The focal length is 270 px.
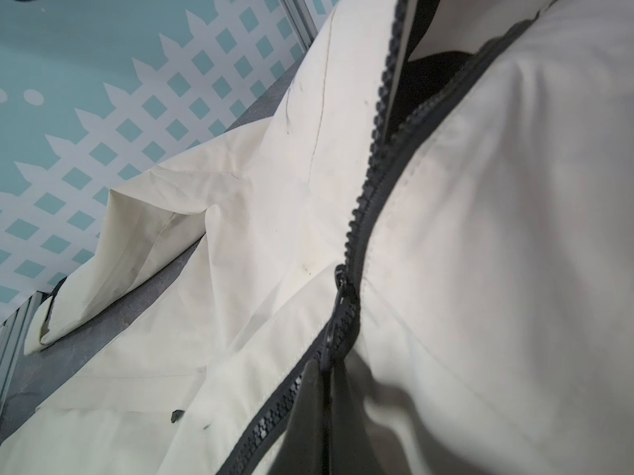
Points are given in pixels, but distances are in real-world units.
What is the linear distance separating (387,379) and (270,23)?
25.52 inches

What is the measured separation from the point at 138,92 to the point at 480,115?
23.19 inches

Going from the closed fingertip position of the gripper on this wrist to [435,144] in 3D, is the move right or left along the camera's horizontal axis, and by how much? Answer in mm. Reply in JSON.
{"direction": "right", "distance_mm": 25}

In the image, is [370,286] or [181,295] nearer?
[370,286]

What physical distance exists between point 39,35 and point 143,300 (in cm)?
39.7

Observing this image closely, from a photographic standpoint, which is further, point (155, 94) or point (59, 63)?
point (155, 94)

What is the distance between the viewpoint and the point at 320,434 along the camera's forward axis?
6.7 centimetres

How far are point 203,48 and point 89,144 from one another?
0.849 ft

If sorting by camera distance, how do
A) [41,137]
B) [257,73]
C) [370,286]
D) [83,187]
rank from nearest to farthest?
[370,286] → [41,137] → [83,187] → [257,73]

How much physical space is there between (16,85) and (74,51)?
0.300ft

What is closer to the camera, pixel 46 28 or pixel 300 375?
pixel 300 375

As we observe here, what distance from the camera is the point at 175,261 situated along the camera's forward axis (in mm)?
354

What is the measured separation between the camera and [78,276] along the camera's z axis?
403 mm

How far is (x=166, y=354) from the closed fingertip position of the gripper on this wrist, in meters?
0.237

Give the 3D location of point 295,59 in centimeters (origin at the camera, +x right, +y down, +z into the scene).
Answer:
(-4.8, -37.6, 59.3)

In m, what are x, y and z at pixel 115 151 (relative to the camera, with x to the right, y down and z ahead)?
(-0.371, -0.148, 0.503)

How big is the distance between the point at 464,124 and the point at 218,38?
593 mm

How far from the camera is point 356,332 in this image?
9.4cm

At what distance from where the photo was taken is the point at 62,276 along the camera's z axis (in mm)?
551

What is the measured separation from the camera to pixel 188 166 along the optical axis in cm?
28.5

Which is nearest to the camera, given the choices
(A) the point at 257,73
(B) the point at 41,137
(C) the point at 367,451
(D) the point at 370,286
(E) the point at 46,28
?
(C) the point at 367,451

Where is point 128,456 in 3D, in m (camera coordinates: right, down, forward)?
(-0.147, 0.160, 0.219)

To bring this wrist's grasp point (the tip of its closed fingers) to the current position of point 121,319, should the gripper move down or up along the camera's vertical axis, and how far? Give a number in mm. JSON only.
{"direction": "down", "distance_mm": 48}

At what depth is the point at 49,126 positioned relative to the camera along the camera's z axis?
443 millimetres

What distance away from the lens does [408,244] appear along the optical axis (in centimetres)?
7.0

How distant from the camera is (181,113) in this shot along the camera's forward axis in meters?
0.530

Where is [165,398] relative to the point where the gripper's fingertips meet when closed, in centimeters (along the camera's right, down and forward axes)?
(-13.5, 8.1, 14.3)
